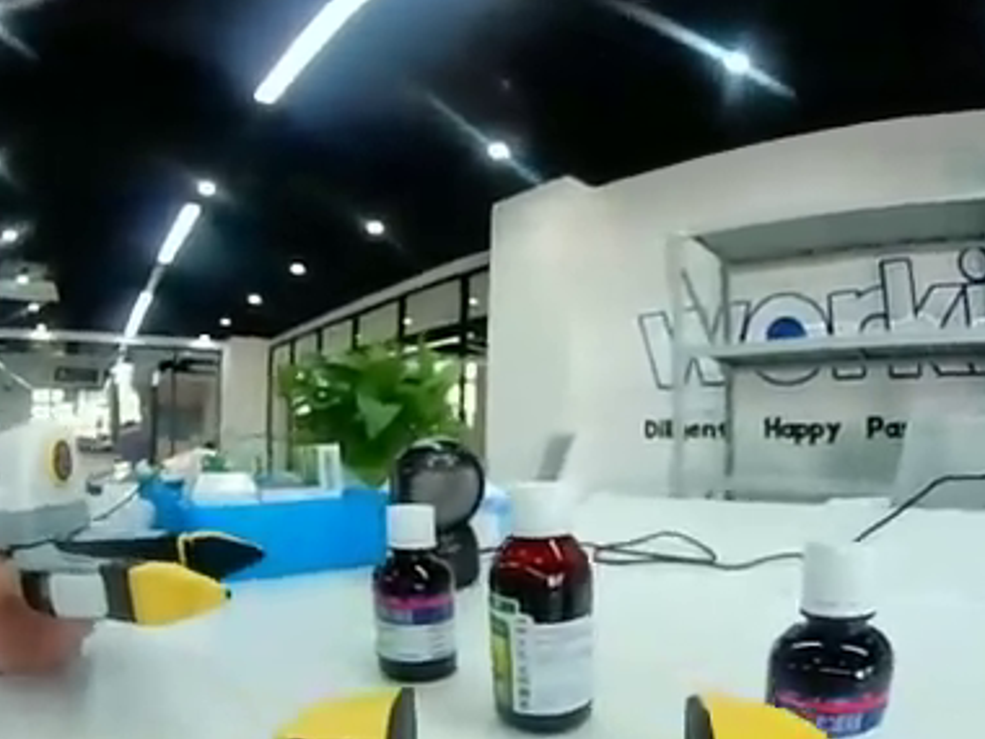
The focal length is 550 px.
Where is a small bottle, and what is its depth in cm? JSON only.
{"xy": [833, 670], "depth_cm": 15.4}
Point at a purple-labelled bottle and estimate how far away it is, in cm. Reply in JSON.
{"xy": [413, 600], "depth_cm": 28.1}
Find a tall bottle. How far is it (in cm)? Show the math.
Position in the image: (545, 621)
Edges: (488, 608), (591, 604)
Span in the image = √((591 − 488)² + (608 − 604)²) = 103 px
Physical span ≈ 4.6 cm
Distance from the camera = focal length × physical span ÷ span in the image = 550 × 4.6 ÷ 103 = 24.6 cm
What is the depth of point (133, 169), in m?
2.581
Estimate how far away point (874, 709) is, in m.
0.148
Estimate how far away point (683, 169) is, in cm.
293.0
